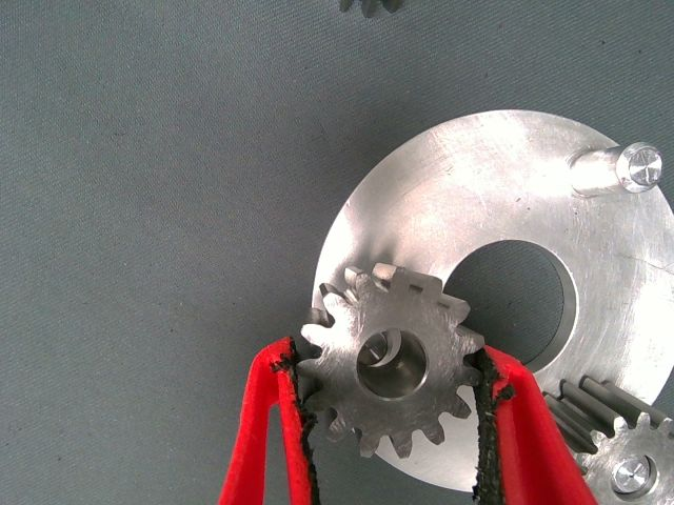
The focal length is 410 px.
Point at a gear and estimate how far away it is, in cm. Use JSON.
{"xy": [390, 368], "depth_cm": 9.7}
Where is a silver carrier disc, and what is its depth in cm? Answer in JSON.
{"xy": [488, 178], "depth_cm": 13.4}
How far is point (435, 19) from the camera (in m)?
0.134
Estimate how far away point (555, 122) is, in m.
0.134
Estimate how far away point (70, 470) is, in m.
0.140
